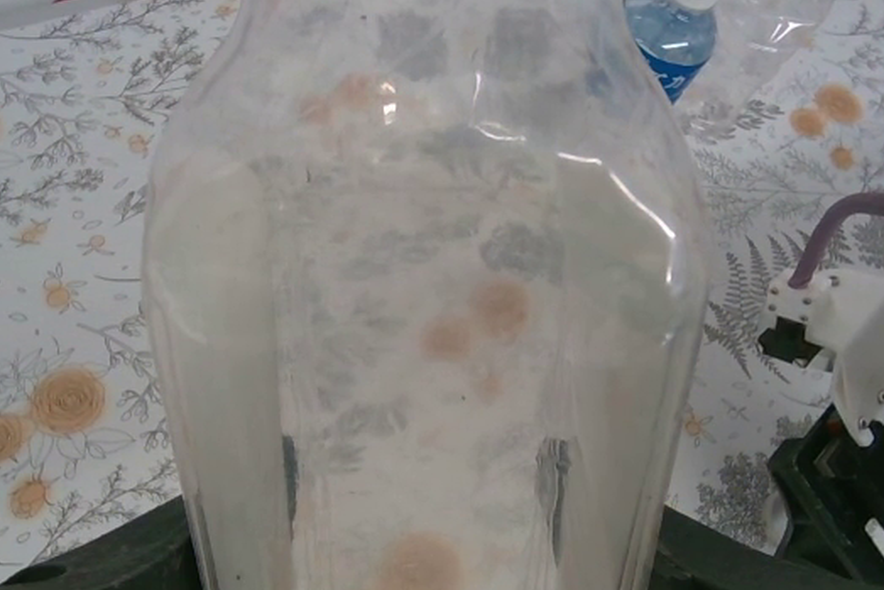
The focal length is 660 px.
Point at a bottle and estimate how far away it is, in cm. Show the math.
Location: (668, 9)
Edges: (626, 11), (716, 34)
Apparent size = sqrt((716 - 626)^2 + (34 - 11)^2) = 93 px
Actual size ≈ 5.5 cm
Distance from the camera = focal length * actual size / apparent size = 660 * 5.5 / 93 = 39.0 cm
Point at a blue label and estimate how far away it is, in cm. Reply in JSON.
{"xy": [676, 76], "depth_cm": 38.0}
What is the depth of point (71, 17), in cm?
46.4
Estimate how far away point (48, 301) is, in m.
0.392
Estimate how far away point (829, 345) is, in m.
0.289
